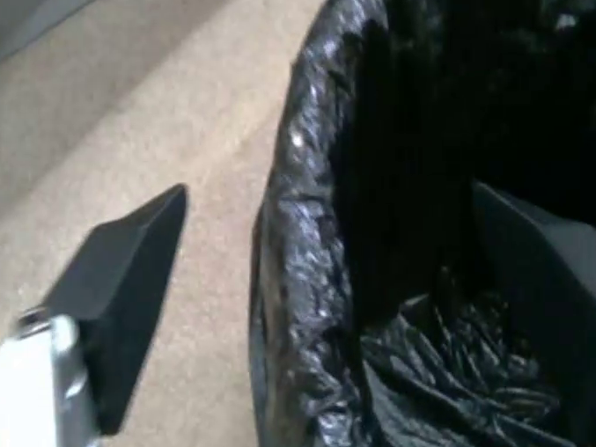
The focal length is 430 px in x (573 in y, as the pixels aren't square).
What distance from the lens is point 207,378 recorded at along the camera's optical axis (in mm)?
365

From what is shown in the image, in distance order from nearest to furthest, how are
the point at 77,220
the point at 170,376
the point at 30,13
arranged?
the point at 170,376, the point at 77,220, the point at 30,13

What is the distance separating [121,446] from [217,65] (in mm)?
317

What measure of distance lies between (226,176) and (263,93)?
94 mm

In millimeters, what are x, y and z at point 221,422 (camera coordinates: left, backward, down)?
(62, -352, 120)

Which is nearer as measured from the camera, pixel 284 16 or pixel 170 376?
pixel 170 376

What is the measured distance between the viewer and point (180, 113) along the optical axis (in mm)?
472

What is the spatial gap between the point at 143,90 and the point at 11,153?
0.142m

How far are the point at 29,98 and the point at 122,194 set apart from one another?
0.152 metres

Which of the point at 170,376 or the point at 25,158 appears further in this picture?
the point at 25,158

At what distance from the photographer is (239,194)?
43.5 centimetres

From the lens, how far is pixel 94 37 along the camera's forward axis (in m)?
0.508

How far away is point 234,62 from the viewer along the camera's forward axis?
1.659ft

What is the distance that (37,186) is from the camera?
16.81 inches

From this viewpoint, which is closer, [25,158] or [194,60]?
[25,158]

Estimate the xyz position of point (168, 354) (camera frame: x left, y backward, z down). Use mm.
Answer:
(111, -372, 84)

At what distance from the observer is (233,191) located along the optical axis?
436 mm

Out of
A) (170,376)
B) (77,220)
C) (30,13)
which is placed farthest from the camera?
(30,13)

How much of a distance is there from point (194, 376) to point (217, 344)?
0.026 metres

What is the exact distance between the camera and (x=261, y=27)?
0.530m

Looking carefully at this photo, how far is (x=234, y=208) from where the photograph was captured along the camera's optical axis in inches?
16.87

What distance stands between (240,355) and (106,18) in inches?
14.31

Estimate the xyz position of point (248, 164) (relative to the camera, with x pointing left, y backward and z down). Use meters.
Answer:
(0.051, -0.450, -0.046)
